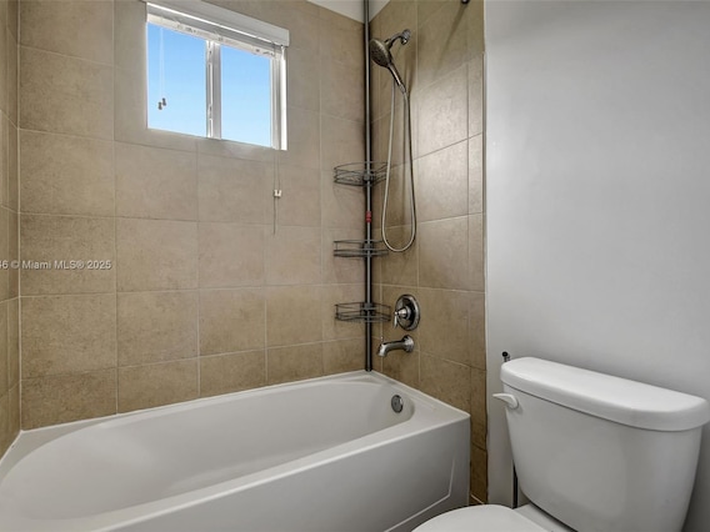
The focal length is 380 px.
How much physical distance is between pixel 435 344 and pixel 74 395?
1.54 meters

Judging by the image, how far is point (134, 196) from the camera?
1.61 metres

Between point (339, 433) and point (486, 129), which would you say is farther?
point (339, 433)

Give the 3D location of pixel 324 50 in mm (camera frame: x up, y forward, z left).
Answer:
(1187, 2069, 170)

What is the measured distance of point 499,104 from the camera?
1420mm

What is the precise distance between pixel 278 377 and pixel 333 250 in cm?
74

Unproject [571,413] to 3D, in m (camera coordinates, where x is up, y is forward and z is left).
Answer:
(-0.39, 0.99, -0.56)

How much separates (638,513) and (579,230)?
0.75 meters

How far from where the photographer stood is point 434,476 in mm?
1457

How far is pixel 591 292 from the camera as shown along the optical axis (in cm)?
115

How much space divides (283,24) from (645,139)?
1.74m

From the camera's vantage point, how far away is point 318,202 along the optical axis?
6.70ft

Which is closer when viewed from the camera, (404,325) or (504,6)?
(504,6)

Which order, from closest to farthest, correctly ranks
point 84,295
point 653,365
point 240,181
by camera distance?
point 653,365 < point 84,295 < point 240,181

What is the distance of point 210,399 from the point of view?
1.78 metres

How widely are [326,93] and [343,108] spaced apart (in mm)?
120

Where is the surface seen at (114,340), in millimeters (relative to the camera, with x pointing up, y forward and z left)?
(-316, 1582, 1020)

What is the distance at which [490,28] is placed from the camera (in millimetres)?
1455

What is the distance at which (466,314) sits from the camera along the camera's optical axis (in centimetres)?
158

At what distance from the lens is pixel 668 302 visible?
990 millimetres

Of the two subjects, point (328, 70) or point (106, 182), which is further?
point (328, 70)

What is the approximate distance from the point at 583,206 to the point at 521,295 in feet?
1.18

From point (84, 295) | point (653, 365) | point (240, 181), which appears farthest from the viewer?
point (240, 181)
